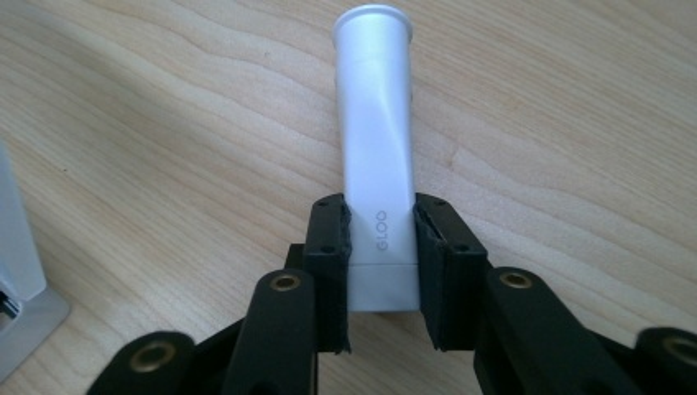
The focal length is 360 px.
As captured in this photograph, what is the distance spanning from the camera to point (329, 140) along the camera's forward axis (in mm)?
134

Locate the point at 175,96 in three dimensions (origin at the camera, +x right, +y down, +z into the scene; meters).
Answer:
(-0.067, -0.040, 0.138)

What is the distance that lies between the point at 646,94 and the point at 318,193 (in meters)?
0.138

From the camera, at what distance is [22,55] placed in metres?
0.142

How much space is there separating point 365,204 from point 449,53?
3.49 inches

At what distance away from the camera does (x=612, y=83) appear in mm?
144

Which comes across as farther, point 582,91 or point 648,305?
point 582,91

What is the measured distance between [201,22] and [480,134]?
0.123 meters

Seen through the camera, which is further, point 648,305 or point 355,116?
point 648,305

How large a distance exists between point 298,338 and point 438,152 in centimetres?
9.6

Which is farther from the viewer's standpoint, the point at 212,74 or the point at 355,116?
the point at 212,74

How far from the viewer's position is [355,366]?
4.40 inches

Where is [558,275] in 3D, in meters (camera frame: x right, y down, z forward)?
(0.072, 0.026, 0.121)

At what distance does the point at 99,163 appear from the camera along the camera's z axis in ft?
0.424

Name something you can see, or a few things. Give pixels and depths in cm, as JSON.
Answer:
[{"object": "white glue stick", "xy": [375, 148], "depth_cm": 9.7}]

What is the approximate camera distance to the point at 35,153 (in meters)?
0.130

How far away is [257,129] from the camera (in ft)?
0.442

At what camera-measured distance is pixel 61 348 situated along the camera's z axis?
11.1cm
